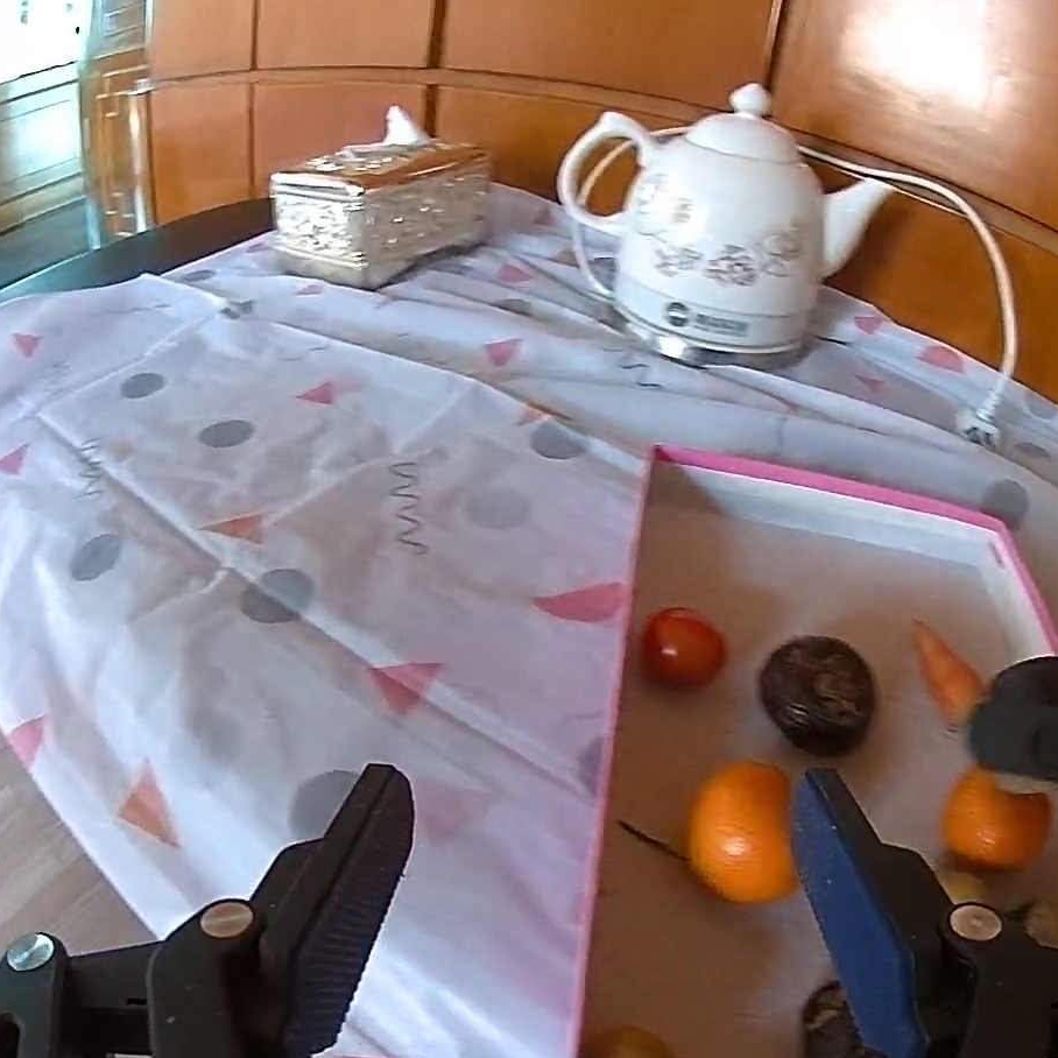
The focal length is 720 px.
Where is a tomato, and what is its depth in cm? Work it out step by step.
Position in the image: (684, 647)
Edges: (683, 607), (683, 691)
Apparent span = 691 - 607 = 84 px
True span: about 3.0 cm
Depth = focal length * true span / apparent span = 720 * 3.0 / 84 = 25.7 cm
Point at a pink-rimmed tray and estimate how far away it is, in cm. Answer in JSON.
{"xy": [604, 778], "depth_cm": 19.3}
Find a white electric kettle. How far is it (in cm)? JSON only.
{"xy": [739, 242], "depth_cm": 41.8}
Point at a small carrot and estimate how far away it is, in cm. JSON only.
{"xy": [943, 674], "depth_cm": 26.4}
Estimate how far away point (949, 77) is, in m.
0.396
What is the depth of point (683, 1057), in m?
0.163
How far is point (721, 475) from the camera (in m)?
0.331
